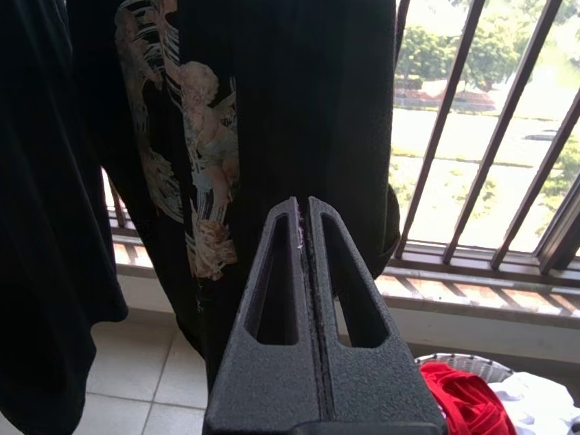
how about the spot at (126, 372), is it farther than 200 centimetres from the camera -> Nope
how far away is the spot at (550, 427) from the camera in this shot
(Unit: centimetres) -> 83.4 centimetres or so.
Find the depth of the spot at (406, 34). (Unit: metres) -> The spot at (406, 34) sits about 0.875 metres away.
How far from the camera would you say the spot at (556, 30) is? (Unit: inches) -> It's about 33.9 inches away.
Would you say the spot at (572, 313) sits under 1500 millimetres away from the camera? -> Yep
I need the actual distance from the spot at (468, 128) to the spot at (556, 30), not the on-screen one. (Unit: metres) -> Close to 0.230 metres.
